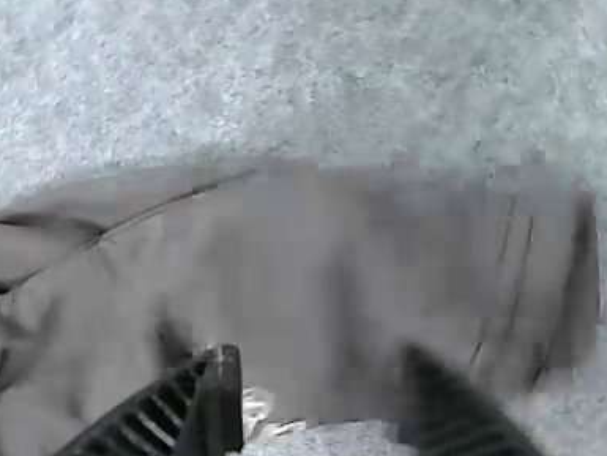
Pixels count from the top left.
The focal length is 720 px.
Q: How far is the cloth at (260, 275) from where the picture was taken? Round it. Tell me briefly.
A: In this image, the depth of the cloth at (260, 275) is roughly 26cm.
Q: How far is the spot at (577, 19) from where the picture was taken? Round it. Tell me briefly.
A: In this image, the depth of the spot at (577, 19) is roughly 25cm.
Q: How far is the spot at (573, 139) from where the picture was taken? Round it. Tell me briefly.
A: In this image, the depth of the spot at (573, 139) is roughly 25cm.
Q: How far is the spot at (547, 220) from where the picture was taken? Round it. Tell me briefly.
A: In this image, the depth of the spot at (547, 220) is roughly 25cm.
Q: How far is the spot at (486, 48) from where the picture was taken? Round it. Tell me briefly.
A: In this image, the depth of the spot at (486, 48) is roughly 25cm.
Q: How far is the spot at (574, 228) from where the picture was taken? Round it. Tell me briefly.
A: In this image, the depth of the spot at (574, 228) is roughly 25cm.
